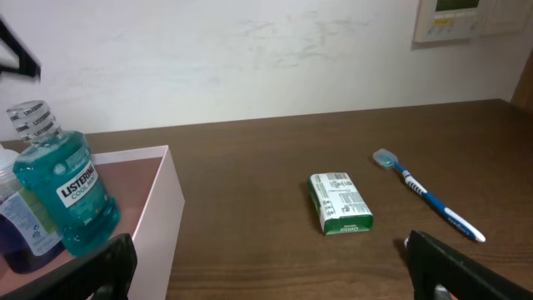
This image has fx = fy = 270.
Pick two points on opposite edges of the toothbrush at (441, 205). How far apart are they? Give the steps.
True size ≈ 18.5 cm
Edge pixels: (377, 152), (485, 241)
Size in the image = √((485 − 377)² + (241 − 152)²) = 140 px
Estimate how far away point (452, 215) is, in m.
0.309
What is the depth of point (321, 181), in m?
0.358
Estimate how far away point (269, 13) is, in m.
0.529
